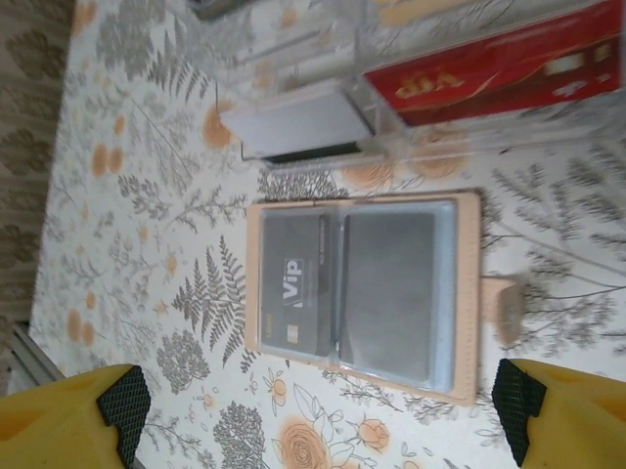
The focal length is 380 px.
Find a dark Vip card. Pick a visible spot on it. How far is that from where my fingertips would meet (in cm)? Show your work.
Where the fingertips would meet: at (320, 379), depth: about 9.3 cm
Dark Vip card: at (296, 263), depth: about 24.3 cm
Ahead = object depth - fingertip depth = 24.3 - 9.3 = 15.0 cm
Right of the fingertips: about -1.3 cm
Down from the fingertips: about -1.7 cm
Straight-line distance = sqrt(ahead^2 + right^2 + down^2) = sqrt(15.0^2 + (-1.3)^2 + (-1.7)^2) = 15.2 cm
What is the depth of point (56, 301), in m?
0.50
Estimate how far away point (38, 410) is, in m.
0.07
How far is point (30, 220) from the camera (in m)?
0.58
